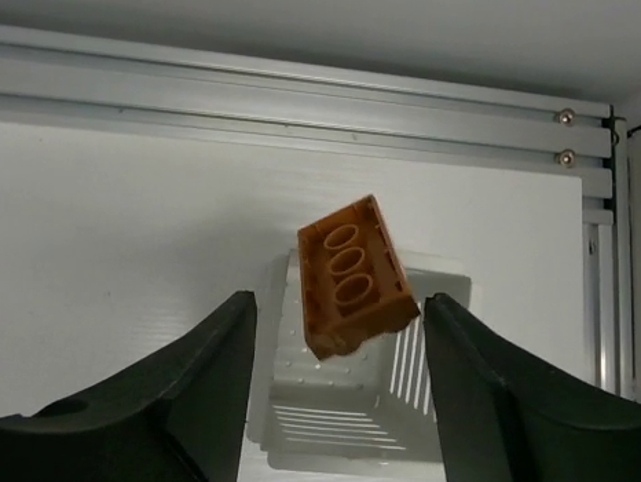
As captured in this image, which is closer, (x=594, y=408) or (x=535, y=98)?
(x=594, y=408)

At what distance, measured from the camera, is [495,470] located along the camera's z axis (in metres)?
0.080

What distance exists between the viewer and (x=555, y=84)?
1.258 ft

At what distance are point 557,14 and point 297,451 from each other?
26.5 centimetres

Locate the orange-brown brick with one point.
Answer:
[355, 277]

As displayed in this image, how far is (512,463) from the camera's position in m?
0.072

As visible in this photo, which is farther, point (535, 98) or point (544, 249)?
point (535, 98)

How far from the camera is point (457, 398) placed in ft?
0.346

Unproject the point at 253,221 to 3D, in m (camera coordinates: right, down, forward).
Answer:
(-0.038, -0.012, 0.311)

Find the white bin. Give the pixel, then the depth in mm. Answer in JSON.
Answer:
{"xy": [340, 424], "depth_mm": 265}

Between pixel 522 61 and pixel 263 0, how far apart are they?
177 millimetres

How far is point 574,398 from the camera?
73 mm

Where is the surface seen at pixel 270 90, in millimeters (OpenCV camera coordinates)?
(-31, -94, 335)

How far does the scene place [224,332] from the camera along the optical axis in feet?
0.362

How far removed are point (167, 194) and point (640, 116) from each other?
34.1 cm

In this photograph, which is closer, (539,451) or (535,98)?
(539,451)

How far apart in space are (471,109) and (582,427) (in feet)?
1.112

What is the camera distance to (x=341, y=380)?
311 mm

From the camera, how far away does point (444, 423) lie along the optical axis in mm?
120
